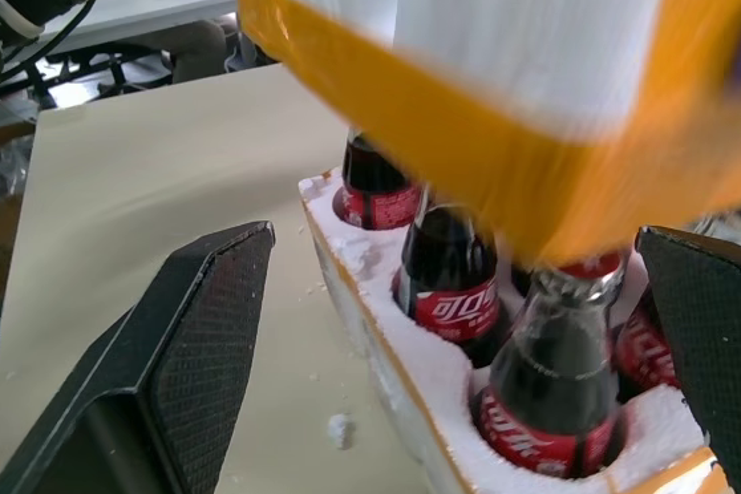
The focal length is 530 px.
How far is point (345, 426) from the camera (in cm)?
30.9
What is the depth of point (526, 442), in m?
0.192
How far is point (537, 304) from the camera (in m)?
0.176
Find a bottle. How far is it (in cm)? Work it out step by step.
Location: (547, 404)
Edge pixels: (494, 360), (608, 366)
Size in the image = sqrt((608 - 494)^2 + (366 - 360)^2) = 114 px
Real size ≈ 4.1 cm
Depth = focal length * real size / size in the image = 530 * 4.1 / 114 = 19.1 cm
